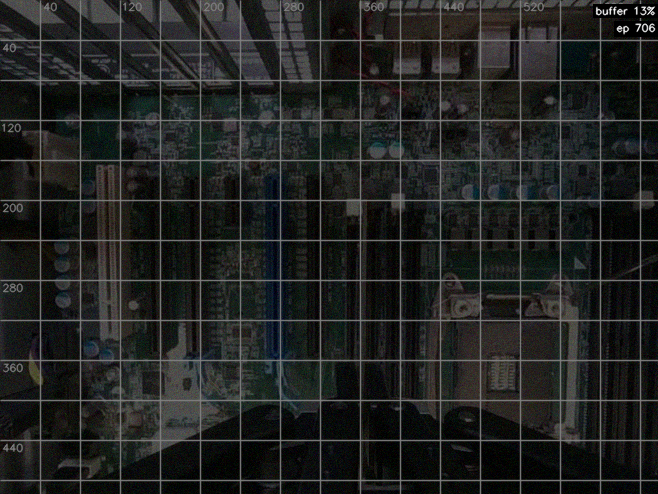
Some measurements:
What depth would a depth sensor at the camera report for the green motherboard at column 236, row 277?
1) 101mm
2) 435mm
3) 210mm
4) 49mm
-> 3
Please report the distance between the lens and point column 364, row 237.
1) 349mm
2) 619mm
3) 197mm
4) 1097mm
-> 3
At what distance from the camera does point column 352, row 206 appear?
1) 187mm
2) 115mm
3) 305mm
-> 1
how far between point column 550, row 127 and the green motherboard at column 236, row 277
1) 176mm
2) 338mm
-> 1
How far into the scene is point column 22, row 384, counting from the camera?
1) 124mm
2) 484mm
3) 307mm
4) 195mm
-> 4
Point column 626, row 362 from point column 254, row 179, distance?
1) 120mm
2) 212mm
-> 2
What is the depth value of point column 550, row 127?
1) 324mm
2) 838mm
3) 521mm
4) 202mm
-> 4
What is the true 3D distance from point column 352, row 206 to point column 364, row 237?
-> 18mm
